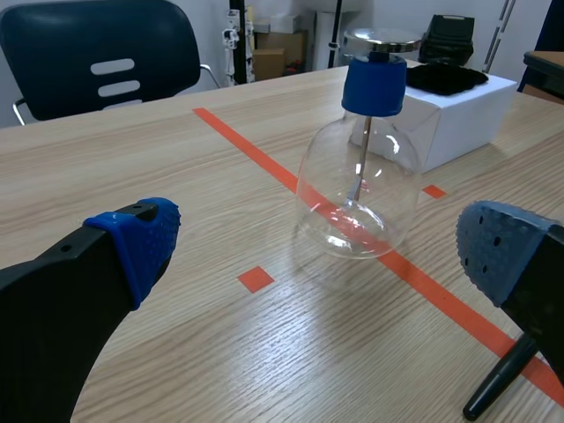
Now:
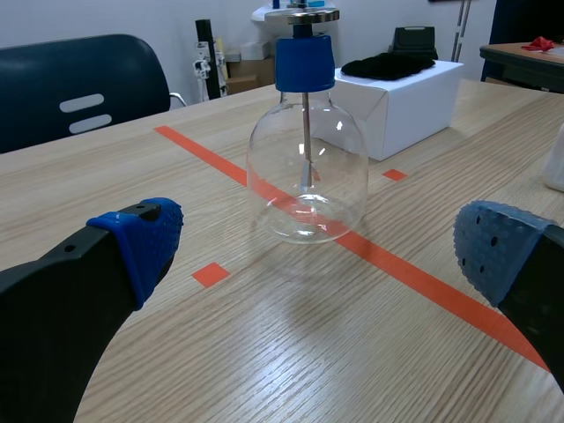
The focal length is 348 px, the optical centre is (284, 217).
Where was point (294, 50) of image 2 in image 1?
[367, 74]
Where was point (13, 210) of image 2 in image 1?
[59, 185]
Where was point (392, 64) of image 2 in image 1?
[445, 77]
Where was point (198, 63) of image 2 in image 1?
[227, 32]
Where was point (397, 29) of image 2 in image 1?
[434, 16]
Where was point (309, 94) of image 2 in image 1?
[374, 117]
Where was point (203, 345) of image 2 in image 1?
[251, 352]
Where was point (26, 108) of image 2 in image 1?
[59, 68]
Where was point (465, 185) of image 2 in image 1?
hidden
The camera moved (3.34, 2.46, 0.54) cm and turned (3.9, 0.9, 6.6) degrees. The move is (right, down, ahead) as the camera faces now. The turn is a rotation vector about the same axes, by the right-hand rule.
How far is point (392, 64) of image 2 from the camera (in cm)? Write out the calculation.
Match in image 1: (445, 77)
Lens distortion: small
With the camera's turn undone = (445, 77) rotated by (-3.9, -0.9, -6.6) degrees = (419, 88)
Disparity in x = 419 - 392 = 27 px
Pixels from centre = 419 - 284 = 135 px
Depth = (focal length * move right - pixels from centre * move ahead) / disparity = (348 * 3.34 - 135 * 0.54) / 27 = (1162.32 - 72.9) / 27 = 1089.42 / 27 = 40.3 cm
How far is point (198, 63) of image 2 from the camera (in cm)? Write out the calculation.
Match in image 1: (227, 32)
Lens distortion: small
With the camera's turn undone = (227, 32) rotated by (-3.9, -0.9, -6.6) degrees = (204, 69)
Disparity in x = 204 - 198 = 6 px, too small to triangulate
Depth ≈ 173.8 cm
